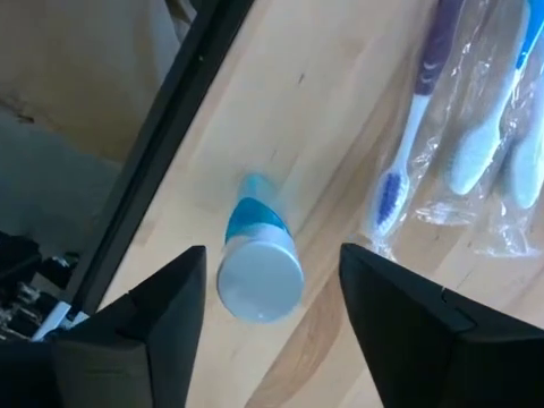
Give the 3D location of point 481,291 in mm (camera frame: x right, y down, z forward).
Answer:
(105, 44, 193)

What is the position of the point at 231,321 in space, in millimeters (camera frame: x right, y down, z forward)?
(-22, 63, 197)

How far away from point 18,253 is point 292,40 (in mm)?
347

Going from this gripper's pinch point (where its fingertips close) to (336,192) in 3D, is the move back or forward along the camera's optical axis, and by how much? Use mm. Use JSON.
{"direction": "forward", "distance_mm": 73}

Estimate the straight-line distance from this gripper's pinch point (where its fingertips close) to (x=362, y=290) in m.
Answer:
0.026

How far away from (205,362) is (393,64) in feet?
0.585

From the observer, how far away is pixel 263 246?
3.72 inches

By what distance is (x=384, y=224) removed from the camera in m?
0.167

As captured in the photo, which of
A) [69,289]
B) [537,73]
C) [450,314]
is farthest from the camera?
[69,289]

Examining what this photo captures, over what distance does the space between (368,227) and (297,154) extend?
0.154 feet

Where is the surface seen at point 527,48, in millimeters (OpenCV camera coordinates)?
(100, -61, 151)

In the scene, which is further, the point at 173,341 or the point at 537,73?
the point at 537,73

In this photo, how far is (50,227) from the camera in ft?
3.510

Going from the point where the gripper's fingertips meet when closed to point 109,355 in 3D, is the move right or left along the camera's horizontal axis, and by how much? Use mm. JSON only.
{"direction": "left", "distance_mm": 22}

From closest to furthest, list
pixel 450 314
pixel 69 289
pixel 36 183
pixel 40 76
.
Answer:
pixel 450 314 < pixel 69 289 < pixel 40 76 < pixel 36 183

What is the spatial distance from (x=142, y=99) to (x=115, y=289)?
25.0 centimetres

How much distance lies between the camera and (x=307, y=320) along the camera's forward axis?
0.196 metres

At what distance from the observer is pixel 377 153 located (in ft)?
0.579

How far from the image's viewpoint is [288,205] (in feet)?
0.603

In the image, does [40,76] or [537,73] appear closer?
[537,73]

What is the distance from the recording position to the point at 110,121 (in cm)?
39.8

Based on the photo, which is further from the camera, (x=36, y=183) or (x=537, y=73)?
(x=36, y=183)

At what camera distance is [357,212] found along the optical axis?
18.4cm

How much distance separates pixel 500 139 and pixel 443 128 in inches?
0.93

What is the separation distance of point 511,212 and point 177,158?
159 mm

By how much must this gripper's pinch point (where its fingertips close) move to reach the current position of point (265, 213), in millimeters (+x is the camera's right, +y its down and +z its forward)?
(-4, -15, 10)

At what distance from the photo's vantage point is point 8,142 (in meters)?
1.021
